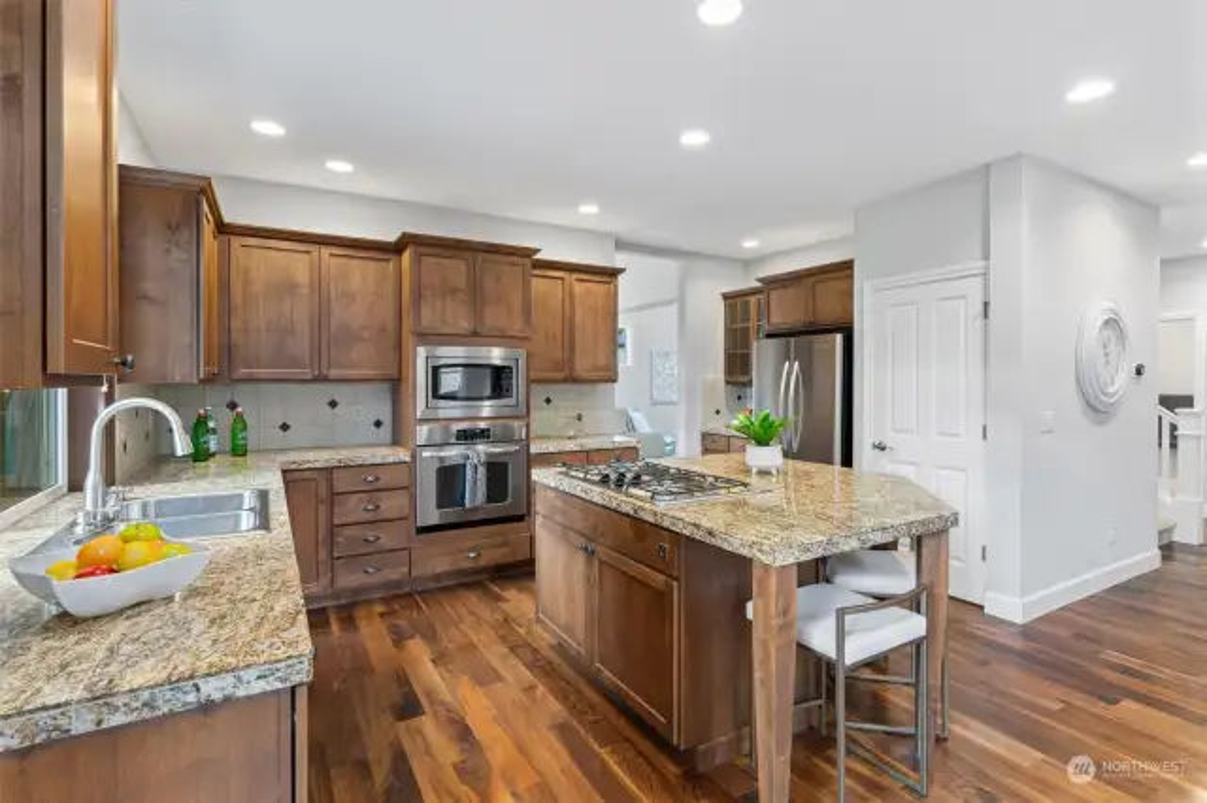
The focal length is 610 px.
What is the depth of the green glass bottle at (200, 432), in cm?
350.8
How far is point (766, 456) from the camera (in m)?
2.878
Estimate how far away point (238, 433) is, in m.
3.732
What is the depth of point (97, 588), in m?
1.143
